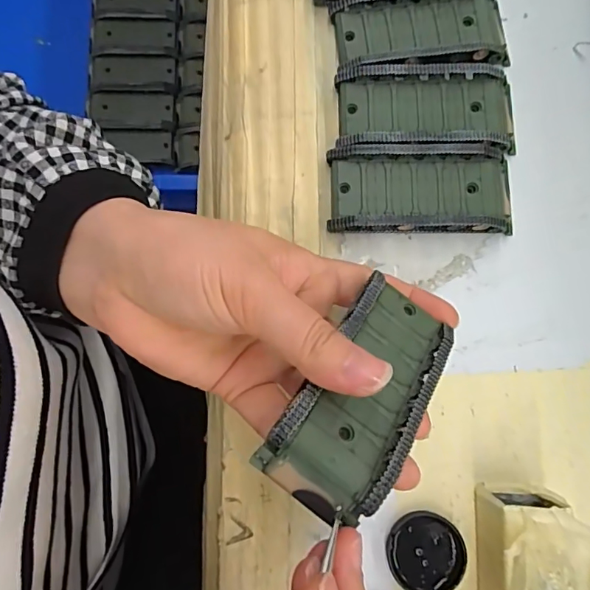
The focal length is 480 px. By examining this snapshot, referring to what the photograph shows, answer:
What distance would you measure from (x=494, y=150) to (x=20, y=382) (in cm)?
24.6

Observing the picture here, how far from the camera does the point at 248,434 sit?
239mm

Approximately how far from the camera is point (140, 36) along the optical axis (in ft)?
1.664

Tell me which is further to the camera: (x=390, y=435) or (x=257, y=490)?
(x=257, y=490)

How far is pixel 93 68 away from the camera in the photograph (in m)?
0.502

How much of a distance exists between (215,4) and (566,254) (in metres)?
0.249

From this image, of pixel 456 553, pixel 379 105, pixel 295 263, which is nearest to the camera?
pixel 295 263

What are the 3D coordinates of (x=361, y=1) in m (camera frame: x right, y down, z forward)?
(0.037, -0.164, 0.261)

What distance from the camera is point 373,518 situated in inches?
9.25

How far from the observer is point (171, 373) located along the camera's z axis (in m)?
0.191

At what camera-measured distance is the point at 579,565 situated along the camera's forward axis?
0.203 m

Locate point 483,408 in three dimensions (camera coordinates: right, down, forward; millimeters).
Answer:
(95, 57, 245)

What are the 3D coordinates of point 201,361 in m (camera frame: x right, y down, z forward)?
(-0.037, 0.026, 0.189)

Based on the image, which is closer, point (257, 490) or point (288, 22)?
point (257, 490)

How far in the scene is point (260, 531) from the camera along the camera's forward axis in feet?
0.769

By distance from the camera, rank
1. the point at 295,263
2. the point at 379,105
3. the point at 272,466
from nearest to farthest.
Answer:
the point at 272,466, the point at 295,263, the point at 379,105

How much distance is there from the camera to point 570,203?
26.3 centimetres

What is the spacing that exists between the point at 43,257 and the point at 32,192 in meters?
0.028

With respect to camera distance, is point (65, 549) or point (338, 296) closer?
point (338, 296)

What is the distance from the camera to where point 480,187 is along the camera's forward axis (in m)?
0.247

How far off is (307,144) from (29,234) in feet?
0.471

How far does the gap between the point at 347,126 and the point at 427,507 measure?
0.198 metres

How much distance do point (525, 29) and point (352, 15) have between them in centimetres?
10.4
